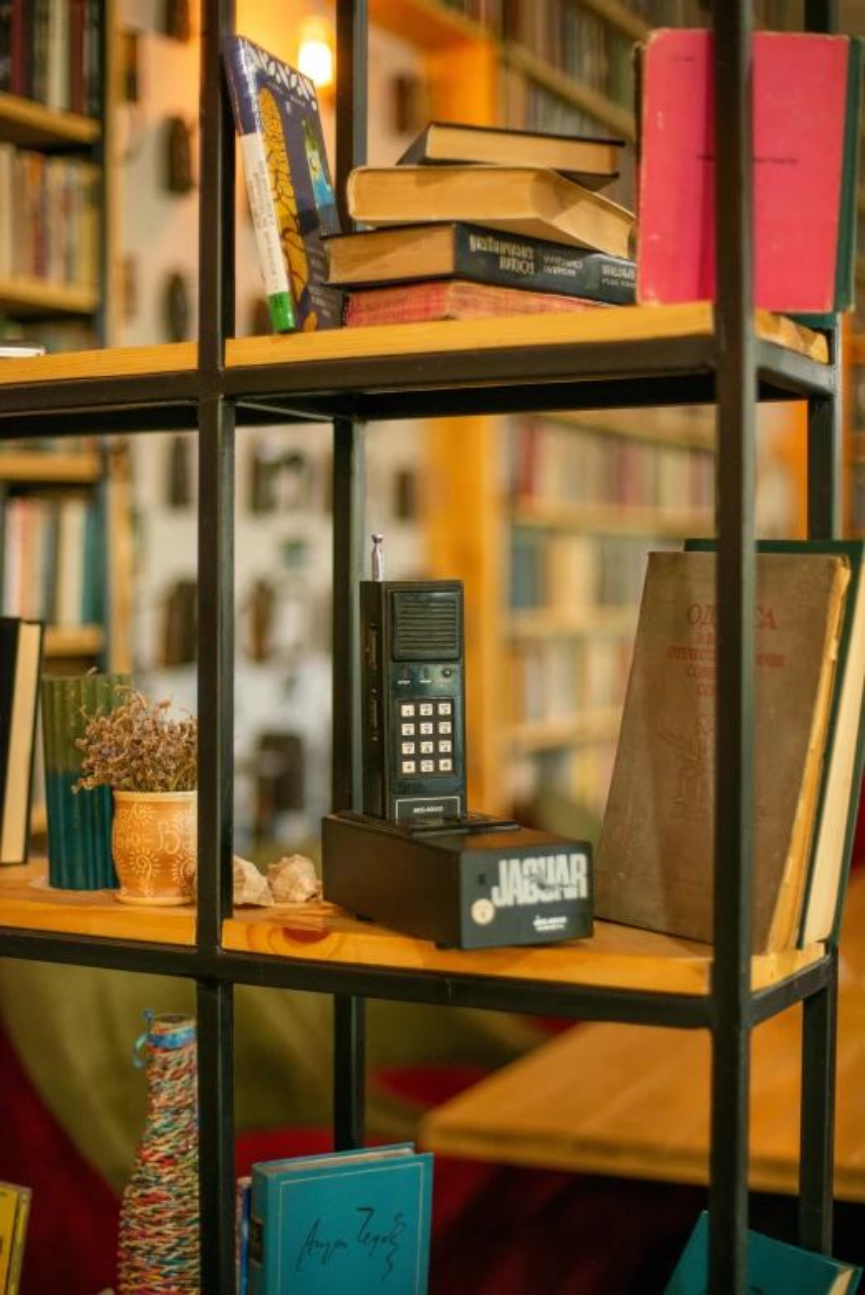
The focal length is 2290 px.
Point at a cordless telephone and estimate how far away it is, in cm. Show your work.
Pixel: (428, 797)
Edges: (375, 535), (484, 946)
Apparent size = sqrt((484 - 375)**2 + (946 - 535)**2) = 425 px
Actual size ~ 31.5 cm
Depth = focal length * actual size / apparent size = 2290 * 31.5 / 425 = 169.7 cm
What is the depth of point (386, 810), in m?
1.69
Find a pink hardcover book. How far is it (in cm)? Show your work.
Pixel: (779, 169)
Edges: (756, 33), (759, 305)
Apparent size = sqrt((759 - 756)**2 + (305 - 33)**2) = 272 px
Actual size ~ 18.4 cm
Depth = focal length * actual size / apparent size = 2290 * 18.4 / 272 = 154.9 cm
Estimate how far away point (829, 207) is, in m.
1.55
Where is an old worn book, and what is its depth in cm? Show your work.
Pixel: (685, 746)
Edges: (675, 934), (764, 553)
Apparent size = sqrt((764 - 675)**2 + (934 - 553)**2) = 391 px
Actual size ~ 28.2 cm
Depth = focal length * actual size / apparent size = 2290 * 28.2 / 391 = 165.2 cm
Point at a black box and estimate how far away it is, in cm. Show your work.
Pixel: (461, 881)
Edges: (322, 865), (590, 901)
Apparent size = sqrt((590 - 322)**2 + (901 - 865)**2) = 270 px
Actual size ~ 19.0 cm
Depth = focal length * actual size / apparent size = 2290 * 19.0 / 270 = 161.1 cm
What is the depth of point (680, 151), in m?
1.56
